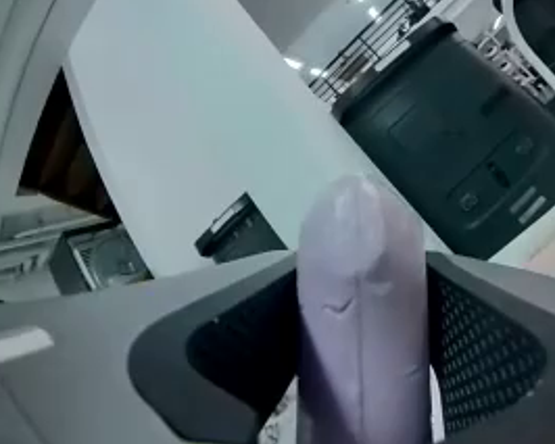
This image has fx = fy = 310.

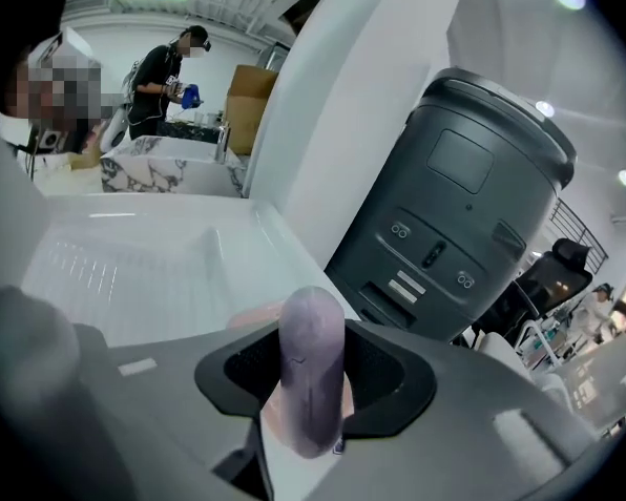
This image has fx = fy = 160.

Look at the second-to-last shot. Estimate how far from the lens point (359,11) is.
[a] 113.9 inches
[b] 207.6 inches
[b] 207.6 inches
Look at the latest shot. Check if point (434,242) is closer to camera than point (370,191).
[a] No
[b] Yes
[b] Yes
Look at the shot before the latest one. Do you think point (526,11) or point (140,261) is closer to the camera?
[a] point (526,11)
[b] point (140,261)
[a] point (526,11)
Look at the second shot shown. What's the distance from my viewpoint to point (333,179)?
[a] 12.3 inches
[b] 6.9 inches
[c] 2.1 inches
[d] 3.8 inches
[a] 12.3 inches
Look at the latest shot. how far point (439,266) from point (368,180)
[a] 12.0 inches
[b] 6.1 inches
[a] 12.0 inches
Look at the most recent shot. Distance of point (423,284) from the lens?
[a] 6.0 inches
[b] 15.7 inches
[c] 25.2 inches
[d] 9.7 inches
[b] 15.7 inches
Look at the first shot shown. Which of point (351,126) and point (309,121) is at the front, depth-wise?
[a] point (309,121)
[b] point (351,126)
[a] point (309,121)
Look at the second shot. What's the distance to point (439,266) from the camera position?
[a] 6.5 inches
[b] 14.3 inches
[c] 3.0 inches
[b] 14.3 inches
